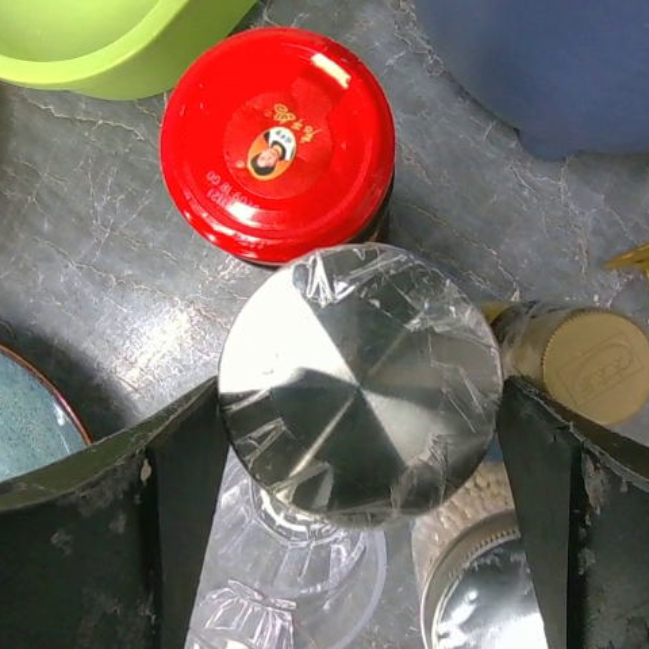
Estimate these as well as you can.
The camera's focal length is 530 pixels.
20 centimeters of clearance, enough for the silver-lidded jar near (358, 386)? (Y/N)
Y.
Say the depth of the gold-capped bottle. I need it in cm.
12.7 centimeters.
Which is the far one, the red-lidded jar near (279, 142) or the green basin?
The green basin.
